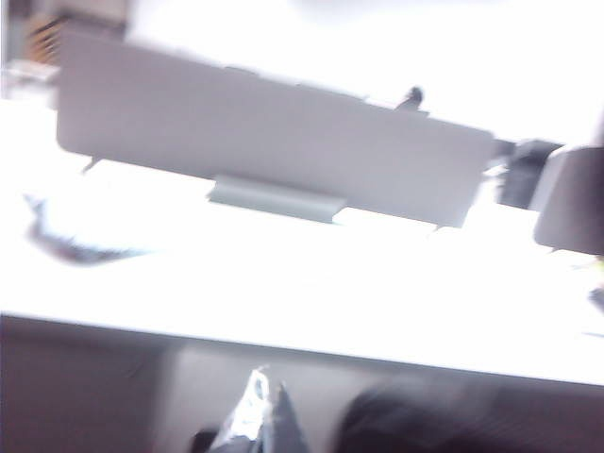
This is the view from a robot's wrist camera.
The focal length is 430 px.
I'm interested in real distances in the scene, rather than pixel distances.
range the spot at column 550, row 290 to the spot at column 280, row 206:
28 inches
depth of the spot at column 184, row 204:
41 inches
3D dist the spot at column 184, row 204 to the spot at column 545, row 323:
33 inches
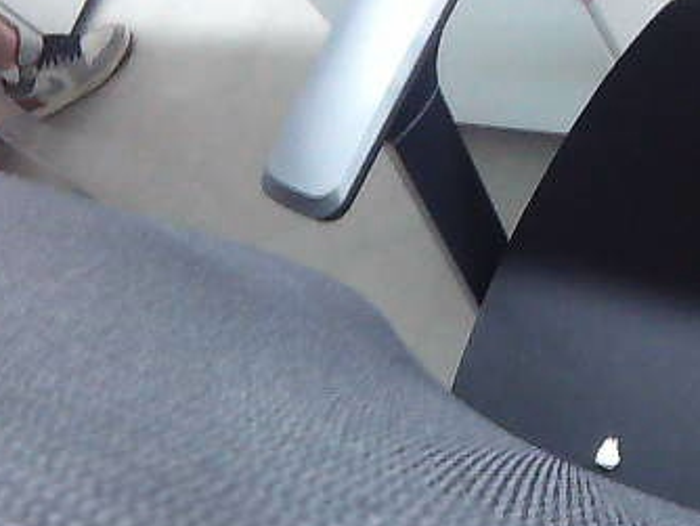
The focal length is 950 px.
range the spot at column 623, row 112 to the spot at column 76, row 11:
73 inches
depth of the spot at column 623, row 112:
27 inches
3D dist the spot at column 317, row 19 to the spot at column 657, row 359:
51 inches
